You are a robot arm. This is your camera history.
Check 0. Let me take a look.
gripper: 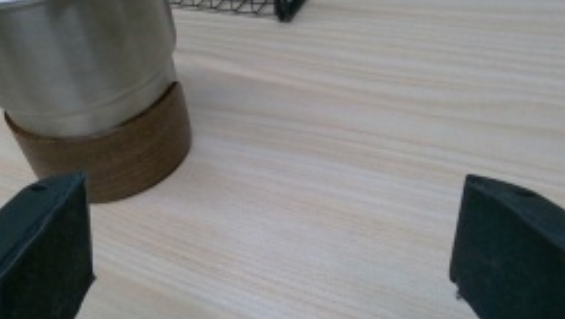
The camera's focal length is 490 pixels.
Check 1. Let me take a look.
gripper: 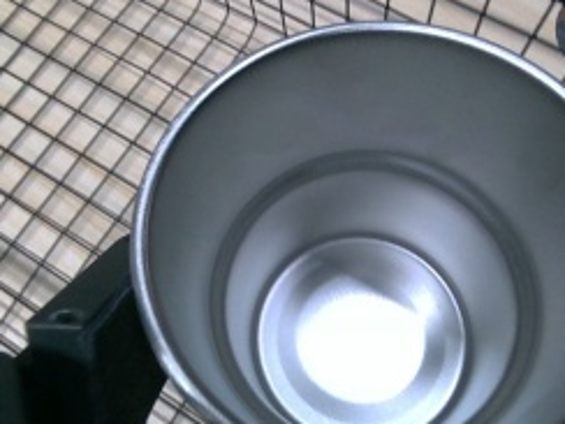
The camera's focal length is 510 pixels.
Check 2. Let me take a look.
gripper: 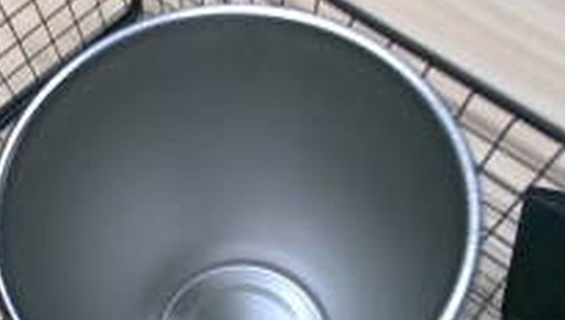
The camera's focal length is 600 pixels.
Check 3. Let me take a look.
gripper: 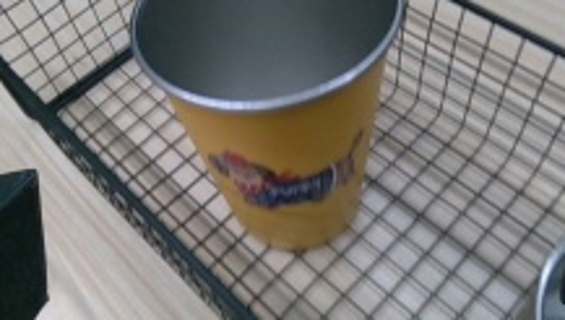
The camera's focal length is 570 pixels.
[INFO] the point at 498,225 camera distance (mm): 252
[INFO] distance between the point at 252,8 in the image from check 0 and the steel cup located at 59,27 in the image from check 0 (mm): 169
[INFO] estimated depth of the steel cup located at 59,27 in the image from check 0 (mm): 132
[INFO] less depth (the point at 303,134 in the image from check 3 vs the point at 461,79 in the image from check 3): point at 303,134 in the image from check 3
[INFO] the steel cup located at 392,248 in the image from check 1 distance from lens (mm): 109
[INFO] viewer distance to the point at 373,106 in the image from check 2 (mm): 131
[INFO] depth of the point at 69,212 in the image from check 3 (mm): 272
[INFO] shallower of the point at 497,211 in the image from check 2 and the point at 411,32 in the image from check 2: point at 497,211 in the image from check 2
